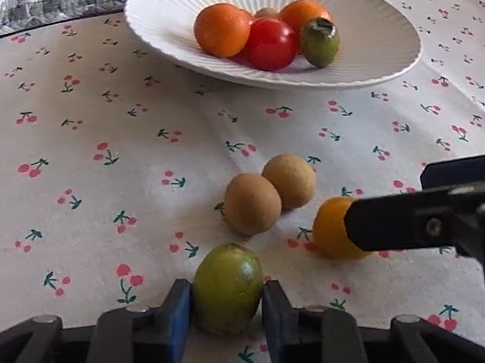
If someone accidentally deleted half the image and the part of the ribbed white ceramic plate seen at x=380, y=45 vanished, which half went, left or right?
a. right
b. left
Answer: a. right
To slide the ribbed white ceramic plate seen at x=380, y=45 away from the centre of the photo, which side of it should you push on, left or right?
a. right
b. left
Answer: b. left
